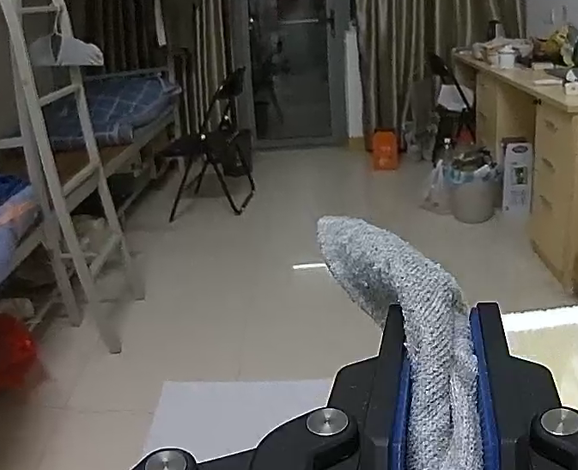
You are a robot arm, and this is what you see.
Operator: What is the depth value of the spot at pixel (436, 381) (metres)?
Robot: 0.09 metres
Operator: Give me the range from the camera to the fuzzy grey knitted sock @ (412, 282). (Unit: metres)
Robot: 0.11 metres
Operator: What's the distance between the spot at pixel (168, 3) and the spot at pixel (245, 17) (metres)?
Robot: 0.73 metres
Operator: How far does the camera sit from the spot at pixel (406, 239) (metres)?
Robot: 2.48 metres
